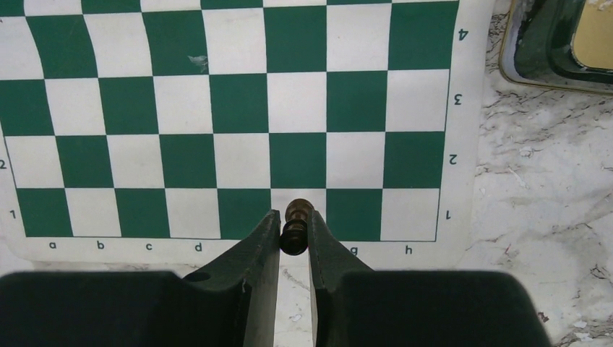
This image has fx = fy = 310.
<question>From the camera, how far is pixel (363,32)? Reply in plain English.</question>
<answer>It's 18.5 centimeters away.</answer>
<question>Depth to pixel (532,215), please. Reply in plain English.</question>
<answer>I'd estimate 20.5 centimeters.</answer>
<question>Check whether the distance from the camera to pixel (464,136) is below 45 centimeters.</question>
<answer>yes</answer>
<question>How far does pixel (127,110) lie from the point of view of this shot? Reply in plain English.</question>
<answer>Maybe 20.5 centimeters.</answer>
